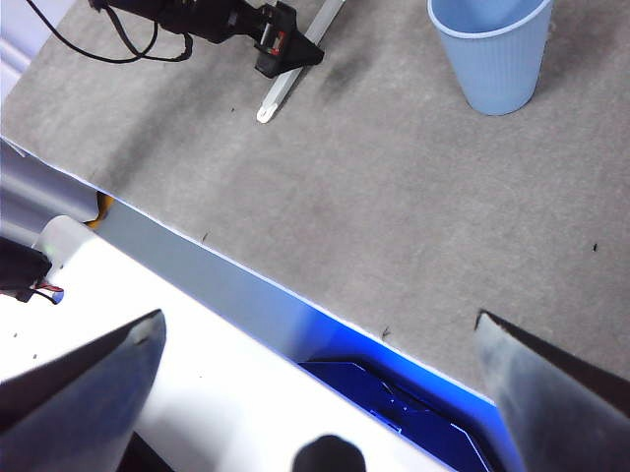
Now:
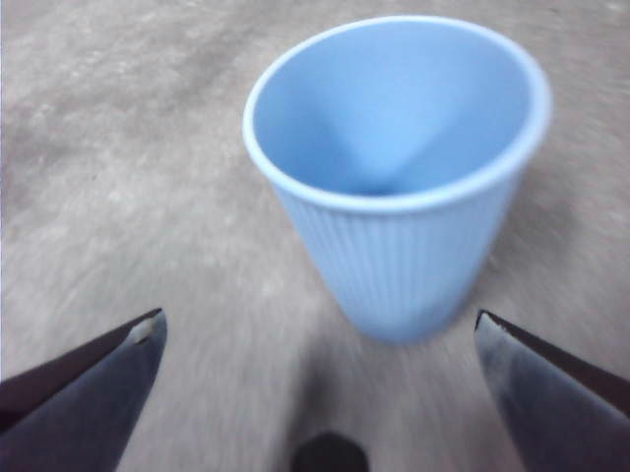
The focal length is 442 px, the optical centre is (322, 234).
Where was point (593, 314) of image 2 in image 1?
[607, 91]
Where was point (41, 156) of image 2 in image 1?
hidden
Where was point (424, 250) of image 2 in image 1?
[501, 54]
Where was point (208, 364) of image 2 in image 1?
[399, 134]
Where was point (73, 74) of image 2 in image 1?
out of view
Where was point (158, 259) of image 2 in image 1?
[366, 87]
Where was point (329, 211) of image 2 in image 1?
[462, 41]
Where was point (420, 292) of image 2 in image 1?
[503, 78]
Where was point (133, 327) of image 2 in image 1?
on the gripper
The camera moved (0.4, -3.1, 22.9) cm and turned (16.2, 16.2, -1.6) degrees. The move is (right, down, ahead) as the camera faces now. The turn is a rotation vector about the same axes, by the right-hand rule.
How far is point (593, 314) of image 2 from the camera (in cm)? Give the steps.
Same point in image 1: (607, 91)
Lens distortion: small
Without the rotation = (607, 91) rotated by (-16.2, -16.2, 1.6) degrees = (447, 235)
Parallax in x = 447 - 593 = -146 px
Pixels from centre = 447 - 322 = 125 px
Depth = (focal length × move right - pixels from centre × move ahead) / parallax = (442 × 0.4 - 125 × 22.9) / (-146) = (176.8 - 2862.5) / (-146) = -2685.7 / (-146) = 18.4 cm
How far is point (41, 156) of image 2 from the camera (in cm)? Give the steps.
Same point in image 1: hidden, so can't triangulate
Depth by eye ≈ 31.3 cm
